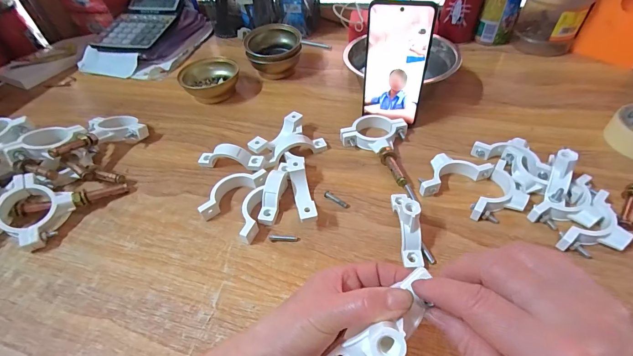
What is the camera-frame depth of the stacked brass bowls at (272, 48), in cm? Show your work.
Opposite edges: (243, 46), (302, 46)
Real span parallel to the image plane ~ 10.4 cm
Apparent span = 302 - 243 = 59 px
Focal length ~ 320 px
Depth = focal length * real span / apparent span = 320 * 10.4 / 59 = 56.4 cm
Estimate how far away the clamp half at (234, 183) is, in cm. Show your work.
Opposite edges: (198, 211), (263, 169)
Real span parallel to the image plane ~ 9.3 cm
Apparent span = sqrt((263 - 198)**2 + (211 - 169)**2) = 77 px
Depth = focal length * real span / apparent span = 320 * 9.3 / 77 = 38.6 cm
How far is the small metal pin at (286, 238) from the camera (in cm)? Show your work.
Opposite edges: (268, 238), (299, 238)
Real span parallel to the image plane ~ 3.4 cm
Apparent span = 299 - 268 = 31 px
Depth = focal length * real span / apparent span = 320 * 3.4 / 31 = 35.1 cm
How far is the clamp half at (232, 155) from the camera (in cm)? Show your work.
Opposite edges: (200, 155), (265, 160)
Real span parallel to the image plane ~ 8.4 cm
Apparent span = sqrt((265 - 200)**2 + (160 - 155)**2) = 65 px
Depth = focal length * real span / apparent span = 320 * 8.4 / 65 = 41.4 cm
